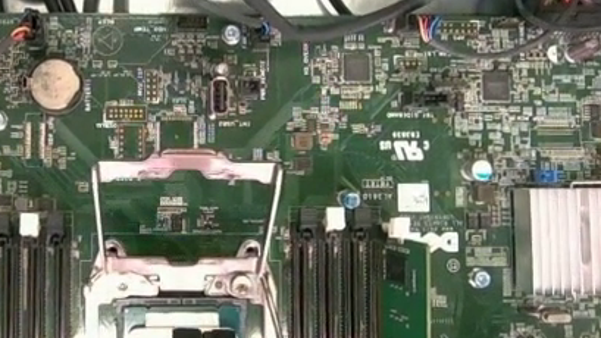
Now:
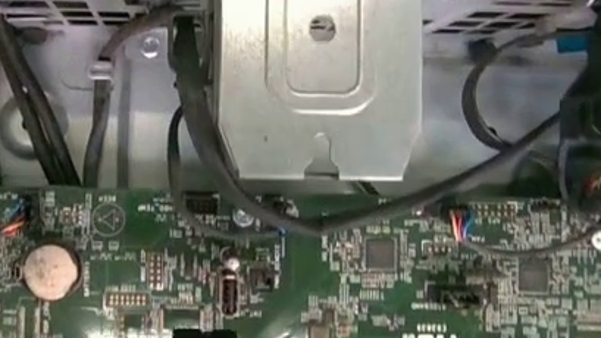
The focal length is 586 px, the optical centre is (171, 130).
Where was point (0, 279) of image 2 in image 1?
[8, 97]
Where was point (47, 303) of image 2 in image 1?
[52, 117]
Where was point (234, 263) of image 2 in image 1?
[223, 67]
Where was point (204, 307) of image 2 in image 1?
[197, 118]
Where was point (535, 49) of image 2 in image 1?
out of view
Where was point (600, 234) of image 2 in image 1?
[554, 48]
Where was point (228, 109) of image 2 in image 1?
out of view
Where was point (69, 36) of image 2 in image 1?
out of view
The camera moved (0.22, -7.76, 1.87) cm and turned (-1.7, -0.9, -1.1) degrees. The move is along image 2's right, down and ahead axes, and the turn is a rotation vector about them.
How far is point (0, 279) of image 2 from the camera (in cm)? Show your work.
Same point in image 1: (8, 97)
Lens distortion: small
Without the rotation = (8, 97) rotated by (1.7, 0.9, 1.1) degrees = (18, 77)
Parallax in y = 77 - 279 = -202 px
Pixels from centre = 77 - 130 = -53 px
Depth = (focal length * move down - pixels from centre * move ahead) / parallax = (586 * (-7.76) - (-53) * 1.87) / (-202) = (-4547.36 - (-99.11)) / (-202) = -4448.25 / (-202) = 22.0 cm
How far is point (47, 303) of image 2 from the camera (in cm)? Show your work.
Same point in image 1: (52, 117)
Lens distortion: small
Without the rotation = (52, 117) rotated by (1.7, 0.9, 1.1) degrees = (62, 97)
Parallax in y = 97 - 303 = -206 px
Pixels from centre = 97 - 130 = -33 px
Depth = (focal length * move down - pixels from centre * move ahead) / parallax = (586 * (-7.76) - (-33) * 1.87) / (-206) = (-4547.36 - (-61.71)) / (-206) = -4485.65 / (-206) = 21.8 cm
